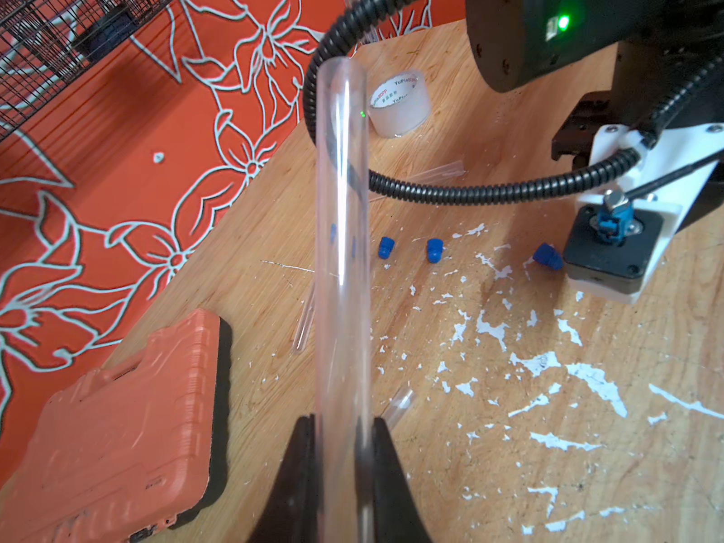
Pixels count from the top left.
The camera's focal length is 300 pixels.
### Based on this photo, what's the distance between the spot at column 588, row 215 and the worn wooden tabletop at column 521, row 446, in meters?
roughly 0.15 meters

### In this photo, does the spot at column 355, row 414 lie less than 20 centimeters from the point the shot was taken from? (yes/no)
Yes.

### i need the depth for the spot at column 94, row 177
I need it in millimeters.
I'd estimate 450 millimeters.

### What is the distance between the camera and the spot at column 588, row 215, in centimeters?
I'd say 16 centimeters.

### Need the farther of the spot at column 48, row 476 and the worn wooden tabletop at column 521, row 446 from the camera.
The farther one is the spot at column 48, row 476.

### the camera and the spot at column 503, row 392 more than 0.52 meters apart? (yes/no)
No.

